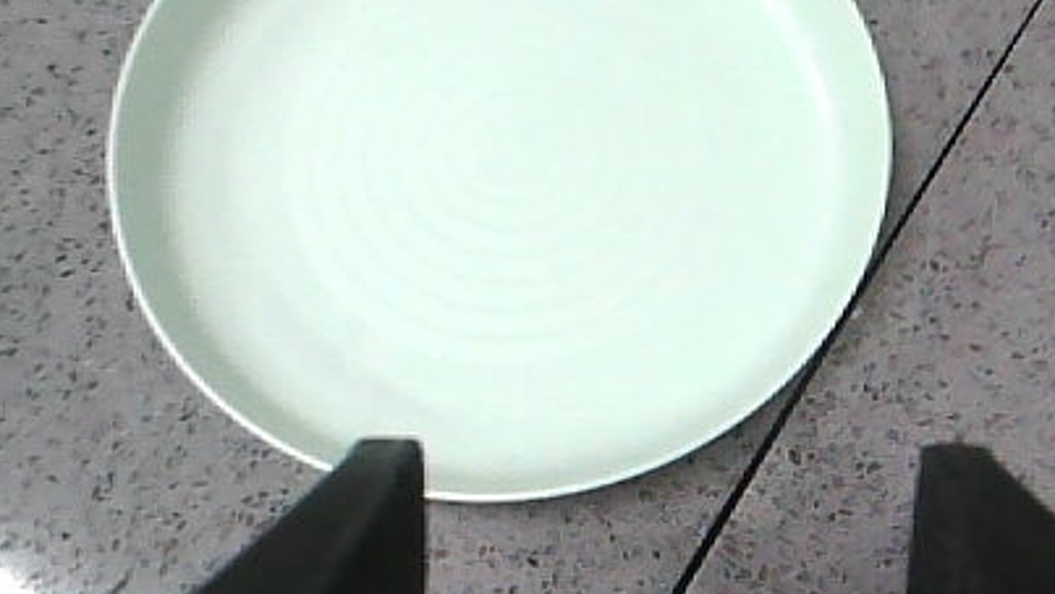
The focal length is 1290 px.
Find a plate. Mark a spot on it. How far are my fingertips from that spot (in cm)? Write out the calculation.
Where the fingertips would meet: pixel (677, 533), depth ≈ 12.0 cm
Plate: pixel (503, 116), depth ≈ 33.8 cm
Ahead = object depth - fingertip depth = 33.8 - 12.0 = 21.8 cm
Right of the fingertips ≈ -4.5 cm
Down from the fingertips ≈ -5.5 cm
Straight-line distance = √(ahead² + right² + down²) = √(21.8² + (-4.5)² + (-5.5)²) = 22.9 cm
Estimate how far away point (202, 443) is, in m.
0.30
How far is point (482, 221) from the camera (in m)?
0.32
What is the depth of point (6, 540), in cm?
28.5
